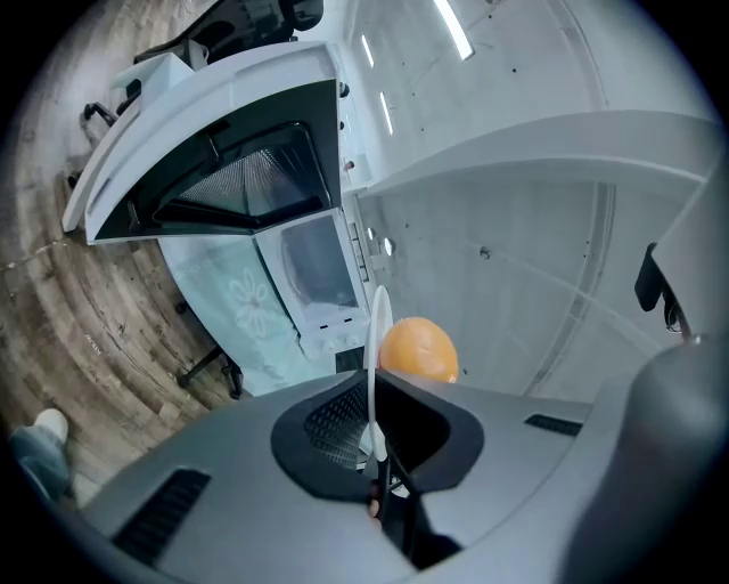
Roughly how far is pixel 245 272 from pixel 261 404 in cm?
36.9

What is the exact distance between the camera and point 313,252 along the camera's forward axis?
1.444 ft

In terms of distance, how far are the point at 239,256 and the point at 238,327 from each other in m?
0.158

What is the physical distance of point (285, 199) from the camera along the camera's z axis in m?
0.249

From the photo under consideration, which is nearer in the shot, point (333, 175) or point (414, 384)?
point (414, 384)

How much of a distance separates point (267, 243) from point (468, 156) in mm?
1638

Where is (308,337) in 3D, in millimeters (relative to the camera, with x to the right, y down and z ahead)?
(-177, 150, 511)

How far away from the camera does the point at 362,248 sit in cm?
644.0

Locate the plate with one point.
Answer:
(376, 332)

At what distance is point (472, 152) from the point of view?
1038 mm

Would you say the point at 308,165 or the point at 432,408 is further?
the point at 308,165

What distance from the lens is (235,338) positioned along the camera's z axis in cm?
29.8

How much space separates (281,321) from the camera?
1.479 ft

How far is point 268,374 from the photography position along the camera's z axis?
35.5cm

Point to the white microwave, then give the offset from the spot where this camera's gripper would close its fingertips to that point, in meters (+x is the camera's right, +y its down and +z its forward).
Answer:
(313, 264), offset (-0.147, -0.120, 0.343)

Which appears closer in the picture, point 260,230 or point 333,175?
point 333,175

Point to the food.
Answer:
(418, 350)

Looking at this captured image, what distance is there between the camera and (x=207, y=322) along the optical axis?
272mm

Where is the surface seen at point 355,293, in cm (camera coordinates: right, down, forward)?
(-2.7, 1.4, 50.1)

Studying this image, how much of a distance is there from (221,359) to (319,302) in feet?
3.156
